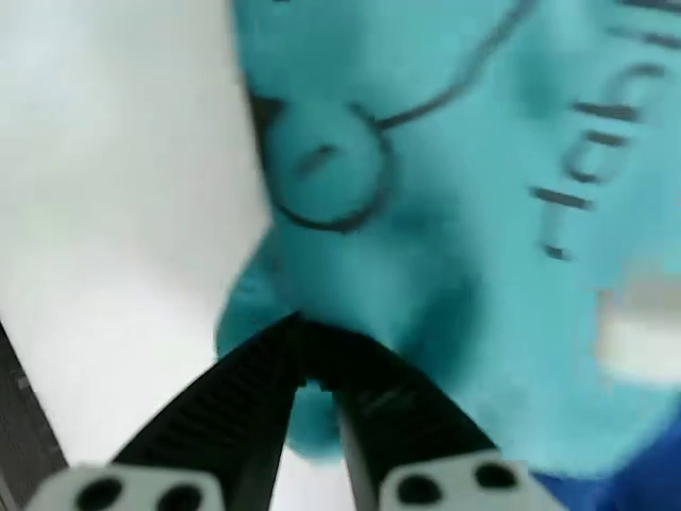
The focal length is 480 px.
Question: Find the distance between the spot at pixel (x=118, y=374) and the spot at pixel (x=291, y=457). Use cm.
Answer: 9 centimetres

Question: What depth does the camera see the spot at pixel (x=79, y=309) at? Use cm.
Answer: 22 centimetres

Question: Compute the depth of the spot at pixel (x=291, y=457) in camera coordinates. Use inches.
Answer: 9 inches

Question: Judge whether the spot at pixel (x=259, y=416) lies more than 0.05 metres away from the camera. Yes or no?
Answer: yes

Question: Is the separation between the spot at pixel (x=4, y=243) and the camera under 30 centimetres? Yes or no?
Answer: yes

